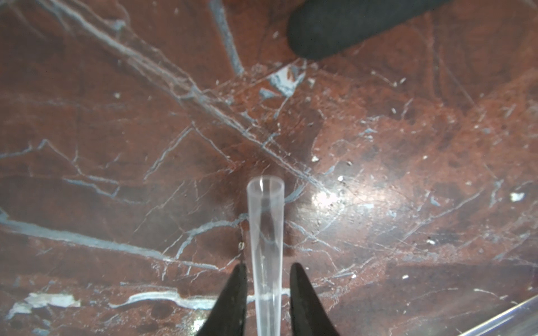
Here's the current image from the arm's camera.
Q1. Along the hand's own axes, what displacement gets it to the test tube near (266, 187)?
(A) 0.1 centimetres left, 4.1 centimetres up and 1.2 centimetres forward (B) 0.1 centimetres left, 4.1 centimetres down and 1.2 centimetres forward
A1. A

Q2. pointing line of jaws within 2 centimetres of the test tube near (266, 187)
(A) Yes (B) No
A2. B

